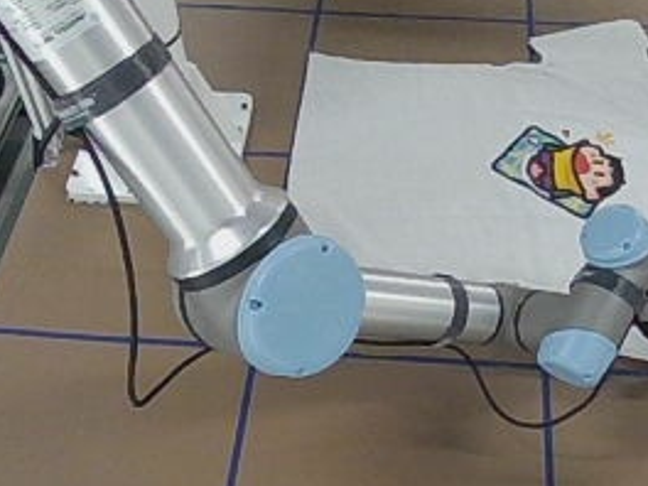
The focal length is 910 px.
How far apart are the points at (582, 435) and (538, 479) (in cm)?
9.3
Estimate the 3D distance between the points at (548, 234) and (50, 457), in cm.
77.9
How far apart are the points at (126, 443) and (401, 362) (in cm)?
37.8
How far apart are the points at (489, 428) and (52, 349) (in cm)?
60.9
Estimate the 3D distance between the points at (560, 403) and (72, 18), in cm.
79.4
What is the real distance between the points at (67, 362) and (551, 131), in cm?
86.3
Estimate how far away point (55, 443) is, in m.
1.168
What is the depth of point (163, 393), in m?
1.211
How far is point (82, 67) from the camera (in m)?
0.627
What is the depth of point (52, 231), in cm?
138.4
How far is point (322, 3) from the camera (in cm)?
172.9
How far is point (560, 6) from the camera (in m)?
1.727
